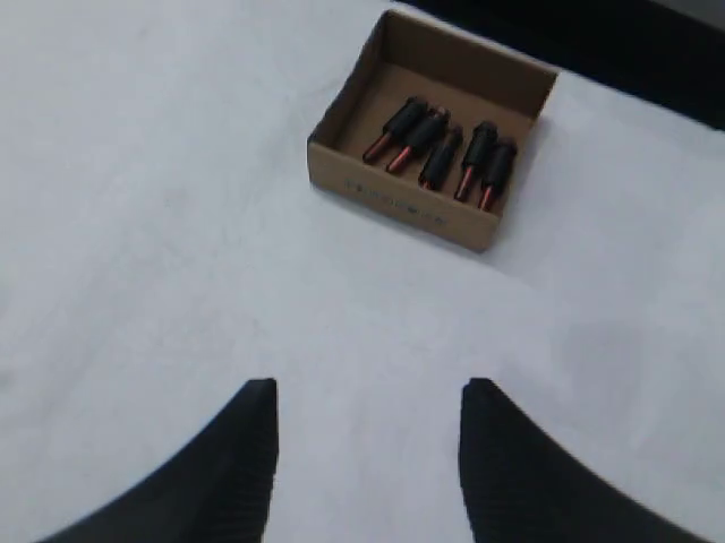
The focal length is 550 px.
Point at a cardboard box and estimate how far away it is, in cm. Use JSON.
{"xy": [397, 208], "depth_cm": 41.5}
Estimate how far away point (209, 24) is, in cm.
49.7
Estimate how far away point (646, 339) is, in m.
0.39
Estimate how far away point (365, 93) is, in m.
0.48
